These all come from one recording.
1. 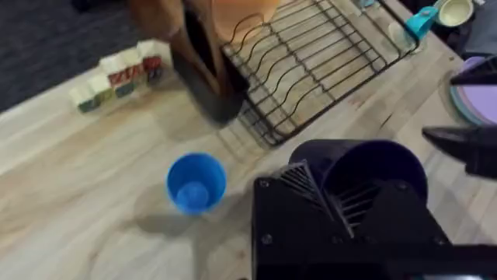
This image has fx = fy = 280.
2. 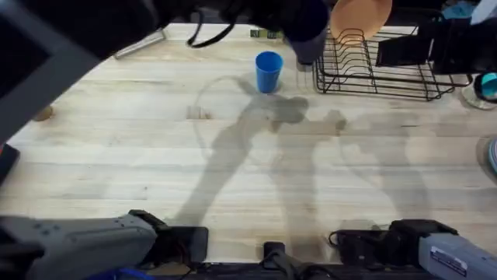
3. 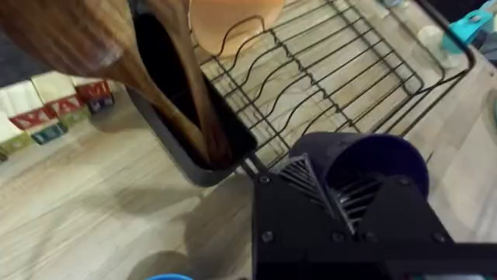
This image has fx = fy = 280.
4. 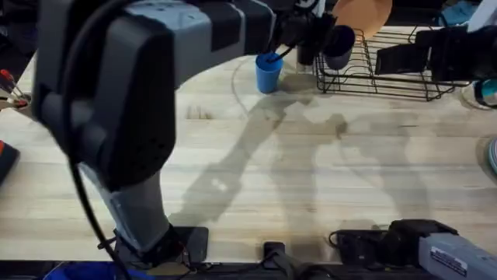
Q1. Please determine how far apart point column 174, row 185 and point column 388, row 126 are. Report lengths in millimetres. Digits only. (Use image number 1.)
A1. 461

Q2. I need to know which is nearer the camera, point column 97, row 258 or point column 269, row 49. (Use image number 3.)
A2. point column 97, row 258

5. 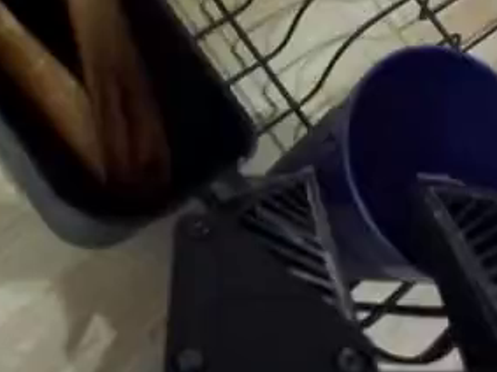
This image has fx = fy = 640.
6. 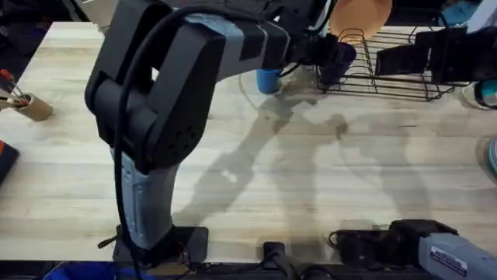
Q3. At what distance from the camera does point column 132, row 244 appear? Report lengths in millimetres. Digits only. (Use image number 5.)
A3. 281

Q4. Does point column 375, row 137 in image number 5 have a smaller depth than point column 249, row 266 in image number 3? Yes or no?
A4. Yes

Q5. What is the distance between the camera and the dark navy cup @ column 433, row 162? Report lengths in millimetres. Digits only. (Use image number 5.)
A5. 251

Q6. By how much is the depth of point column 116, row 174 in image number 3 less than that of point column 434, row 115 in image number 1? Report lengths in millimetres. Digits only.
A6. 328

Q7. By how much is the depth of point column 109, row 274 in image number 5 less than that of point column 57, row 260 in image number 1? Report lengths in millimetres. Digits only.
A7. 111

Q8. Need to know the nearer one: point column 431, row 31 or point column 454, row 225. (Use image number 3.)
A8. point column 454, row 225

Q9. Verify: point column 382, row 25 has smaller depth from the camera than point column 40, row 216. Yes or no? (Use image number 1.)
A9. No

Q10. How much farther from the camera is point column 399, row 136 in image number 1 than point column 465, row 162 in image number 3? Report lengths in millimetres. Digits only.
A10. 122

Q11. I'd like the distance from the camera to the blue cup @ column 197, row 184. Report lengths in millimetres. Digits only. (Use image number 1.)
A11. 461

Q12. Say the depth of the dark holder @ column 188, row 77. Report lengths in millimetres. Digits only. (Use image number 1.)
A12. 436

